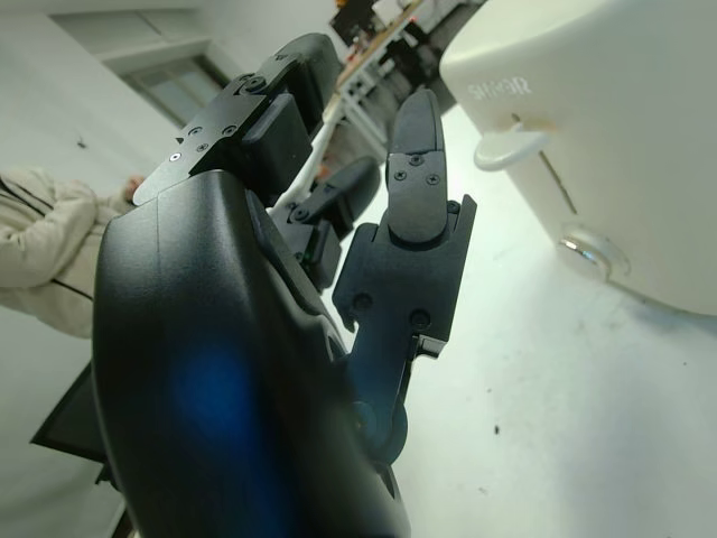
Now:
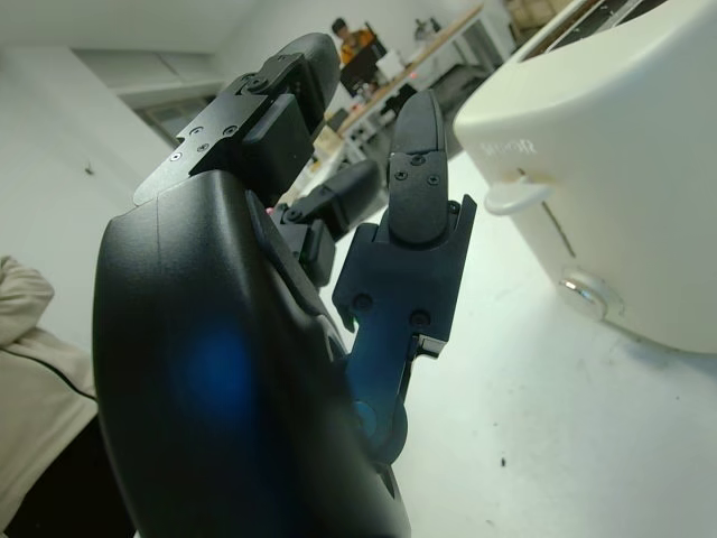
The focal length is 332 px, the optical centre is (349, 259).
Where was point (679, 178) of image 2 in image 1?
[698, 116]
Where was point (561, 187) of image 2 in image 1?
[560, 134]
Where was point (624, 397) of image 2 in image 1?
[626, 362]
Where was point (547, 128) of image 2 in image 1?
[542, 60]
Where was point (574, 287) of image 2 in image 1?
[575, 247]
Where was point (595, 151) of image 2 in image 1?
[599, 87]
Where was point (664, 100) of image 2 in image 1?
[682, 17]
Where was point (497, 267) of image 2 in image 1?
[496, 226]
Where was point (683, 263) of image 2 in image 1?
[699, 218]
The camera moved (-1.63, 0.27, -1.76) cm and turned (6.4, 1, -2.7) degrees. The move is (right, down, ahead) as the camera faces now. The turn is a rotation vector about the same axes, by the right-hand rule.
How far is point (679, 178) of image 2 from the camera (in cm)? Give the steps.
Match in image 1: (698, 116)
Lens distortion: too large to triangulate
Depth by eye ≈ 13.1 cm
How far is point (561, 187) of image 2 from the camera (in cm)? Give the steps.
Match in image 1: (560, 134)
Lens distortion: small
With the camera's turn undone = (560, 134) rotated by (-6.4, -1, 2.7) degrees = (550, 185)
Parallax in x = 550 - 561 = -11 px
Pixels from centre = 550 - 349 = 201 px
Depth = (focal length · move right - pixels from centre · move ahead) / parallax = (332 · (-1.63) - 201 · (-1.76)) / (-11) = (-541.16 - (-353.76)) / (-11) = -187.4 / (-11) = 17.0 cm
